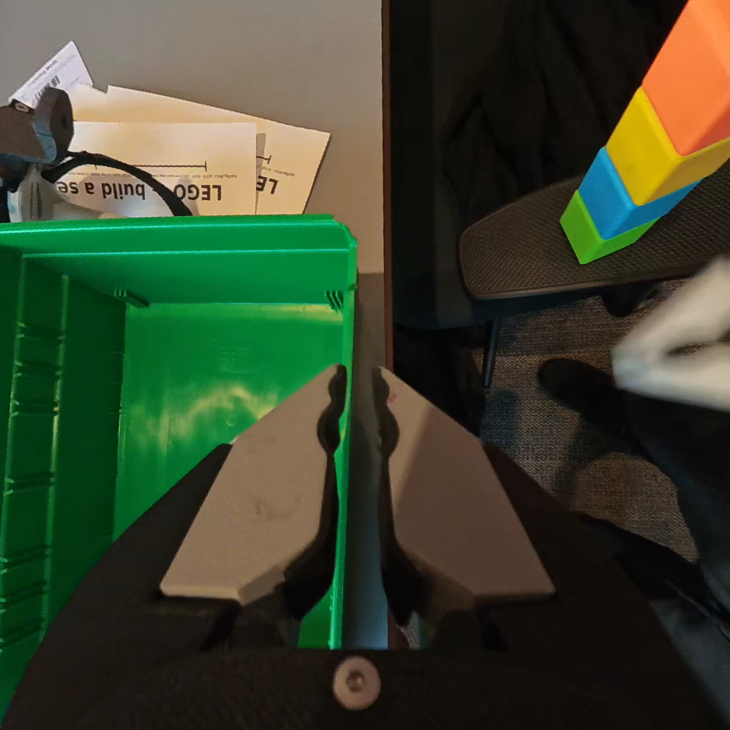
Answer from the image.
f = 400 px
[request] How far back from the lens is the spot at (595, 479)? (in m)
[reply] It's roughly 0.90 m from the lens.
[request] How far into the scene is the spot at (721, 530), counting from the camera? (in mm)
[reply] I'd say 285 mm.
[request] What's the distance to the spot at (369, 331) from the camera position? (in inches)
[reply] It's 11 in away.
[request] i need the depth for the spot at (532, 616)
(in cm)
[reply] It's about 6 cm away.
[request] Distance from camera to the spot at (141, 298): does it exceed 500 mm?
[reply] No.
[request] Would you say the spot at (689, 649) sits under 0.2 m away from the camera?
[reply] No.
